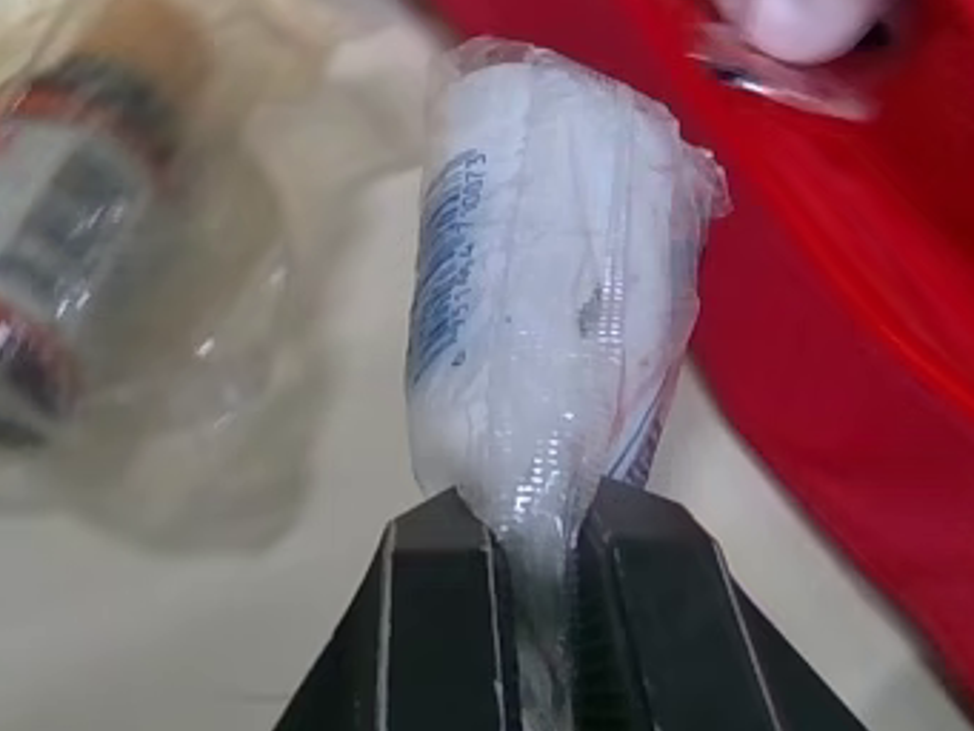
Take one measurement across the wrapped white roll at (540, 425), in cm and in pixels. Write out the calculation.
True size ≈ 2.4 cm
Edge pixels: (406, 392), (653, 454)
Size in pixels = √((653 - 406)² + (454 - 392)²) = 255 px
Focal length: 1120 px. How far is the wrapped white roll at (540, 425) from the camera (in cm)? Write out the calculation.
Distance = focal length × true size / size in pixels = 1120 × 2.4 / 255 = 10.5 cm
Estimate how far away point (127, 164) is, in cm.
14.2
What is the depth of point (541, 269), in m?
0.100
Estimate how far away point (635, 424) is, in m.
0.100
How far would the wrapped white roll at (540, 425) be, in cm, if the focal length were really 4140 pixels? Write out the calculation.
Distance = focal length × true size / size in pixels = 4140 × 2.4 / 255 = 39.0 cm
